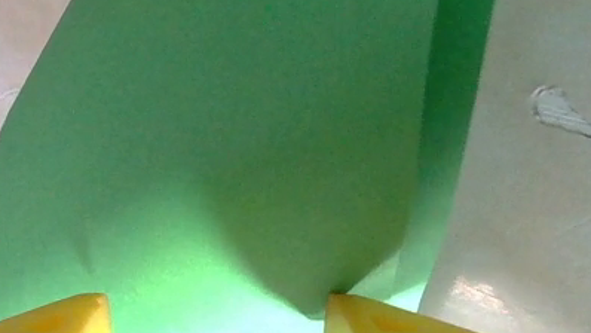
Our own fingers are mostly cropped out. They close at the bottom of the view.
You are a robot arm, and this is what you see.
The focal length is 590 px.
> In this image, how far are the gripper's fingertips from the paper at (223, 152), in millimetres? No need to be exact. Tell me briefly.
Estimated at 42 mm.
